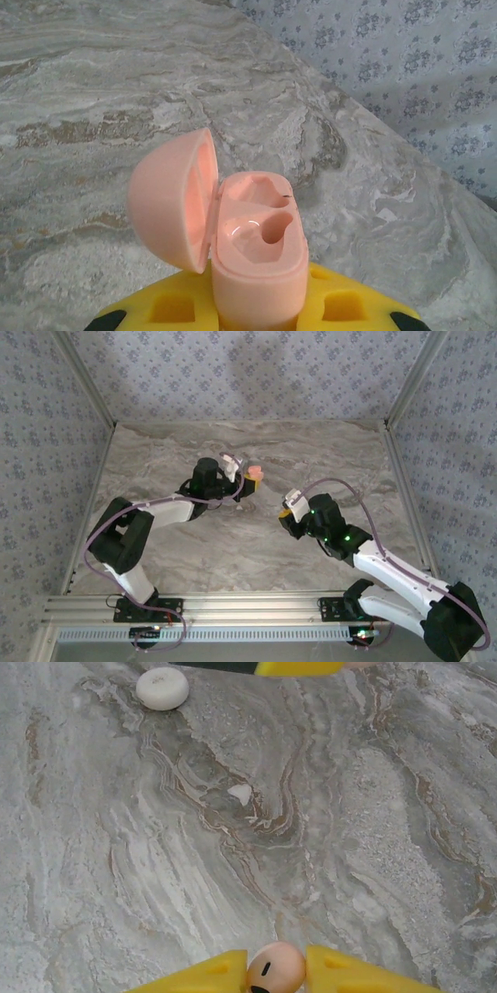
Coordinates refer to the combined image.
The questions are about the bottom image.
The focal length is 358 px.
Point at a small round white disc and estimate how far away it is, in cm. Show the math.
Location: (162, 688)
Edges: (135, 689), (189, 689)
Size in pixels = 189 - 135 = 54 px
Actual size ≈ 5.0 cm
Distance = focal length × actual size / size in pixels = 358 × 5.0 / 54 = 33.1 cm
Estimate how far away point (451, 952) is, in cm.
23.1
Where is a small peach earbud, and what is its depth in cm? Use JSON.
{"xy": [276, 972], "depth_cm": 8.8}
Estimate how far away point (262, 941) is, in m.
0.234
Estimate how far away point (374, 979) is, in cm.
7.2
